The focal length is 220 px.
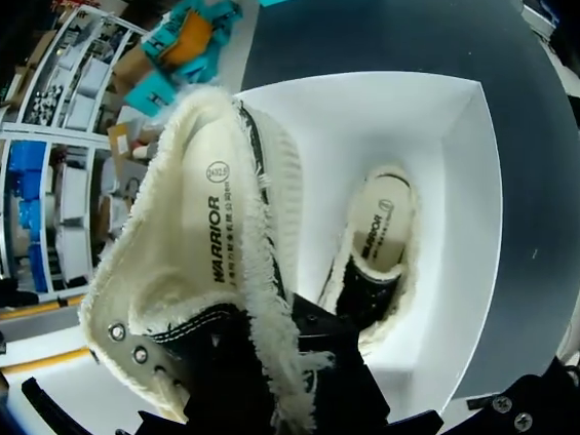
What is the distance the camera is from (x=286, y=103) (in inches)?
6.99

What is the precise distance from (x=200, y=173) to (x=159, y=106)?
1596 millimetres

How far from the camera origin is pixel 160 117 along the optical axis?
1238 millimetres

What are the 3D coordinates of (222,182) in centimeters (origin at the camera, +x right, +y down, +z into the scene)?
(-3.3, -1.8, 10.3)

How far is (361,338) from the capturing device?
7.17 inches

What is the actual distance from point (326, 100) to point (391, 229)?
0.148 metres

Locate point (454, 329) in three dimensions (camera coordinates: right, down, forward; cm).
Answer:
(15.1, 10.1, 13.5)

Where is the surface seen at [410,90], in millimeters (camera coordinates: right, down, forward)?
(94, -98, 128)

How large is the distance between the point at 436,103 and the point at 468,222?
4.19 inches

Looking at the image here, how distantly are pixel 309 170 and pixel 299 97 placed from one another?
0.122m

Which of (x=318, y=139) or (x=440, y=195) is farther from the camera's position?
(x=318, y=139)

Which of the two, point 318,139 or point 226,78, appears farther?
point 226,78

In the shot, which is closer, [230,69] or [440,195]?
[440,195]

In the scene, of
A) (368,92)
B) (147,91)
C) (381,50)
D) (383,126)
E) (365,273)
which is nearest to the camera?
(368,92)

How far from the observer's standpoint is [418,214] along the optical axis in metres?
0.192

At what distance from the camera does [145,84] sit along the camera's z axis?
92.7 cm

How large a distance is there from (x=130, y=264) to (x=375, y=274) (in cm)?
18.4

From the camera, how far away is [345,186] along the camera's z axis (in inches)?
10.37

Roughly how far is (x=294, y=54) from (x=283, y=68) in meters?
0.033

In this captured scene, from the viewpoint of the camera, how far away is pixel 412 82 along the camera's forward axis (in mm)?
116

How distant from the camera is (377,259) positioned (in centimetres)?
22.8

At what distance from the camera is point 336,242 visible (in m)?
0.269

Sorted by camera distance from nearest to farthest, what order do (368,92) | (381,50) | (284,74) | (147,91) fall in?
(368,92) → (381,50) → (284,74) → (147,91)
